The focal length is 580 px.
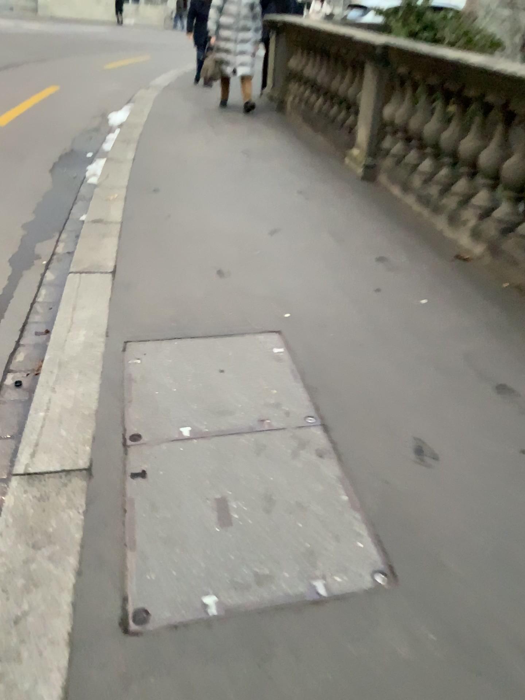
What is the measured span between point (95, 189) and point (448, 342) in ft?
10.1

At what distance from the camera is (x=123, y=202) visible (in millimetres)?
4188

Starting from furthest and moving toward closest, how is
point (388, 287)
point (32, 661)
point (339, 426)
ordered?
point (388, 287)
point (339, 426)
point (32, 661)

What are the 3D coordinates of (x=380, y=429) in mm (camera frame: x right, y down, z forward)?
(438, 321, 2133)

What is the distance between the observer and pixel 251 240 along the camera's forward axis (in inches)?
144

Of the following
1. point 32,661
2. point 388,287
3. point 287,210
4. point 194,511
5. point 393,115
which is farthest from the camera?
point 393,115

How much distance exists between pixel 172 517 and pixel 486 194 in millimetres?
2833

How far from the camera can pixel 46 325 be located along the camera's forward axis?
2811 mm

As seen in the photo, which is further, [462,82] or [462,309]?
[462,82]

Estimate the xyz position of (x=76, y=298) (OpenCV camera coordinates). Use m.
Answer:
(-0.94, -0.23, 2.95)

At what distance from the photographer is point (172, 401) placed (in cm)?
222

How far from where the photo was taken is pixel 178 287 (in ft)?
10.1

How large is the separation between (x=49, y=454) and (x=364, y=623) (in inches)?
44.8

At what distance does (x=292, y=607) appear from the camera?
1.50 metres

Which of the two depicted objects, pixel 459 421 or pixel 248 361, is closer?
pixel 459 421

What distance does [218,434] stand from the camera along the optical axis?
6.81 feet

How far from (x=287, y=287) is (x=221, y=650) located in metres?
2.05

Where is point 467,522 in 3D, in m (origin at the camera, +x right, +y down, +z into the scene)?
(0.63, 0.55, 1.76)

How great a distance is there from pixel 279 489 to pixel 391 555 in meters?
0.40

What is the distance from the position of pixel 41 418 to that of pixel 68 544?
0.61 meters

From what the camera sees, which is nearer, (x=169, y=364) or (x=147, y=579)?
(x=147, y=579)

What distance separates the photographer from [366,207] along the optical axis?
171 inches

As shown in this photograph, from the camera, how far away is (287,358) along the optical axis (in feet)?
8.30
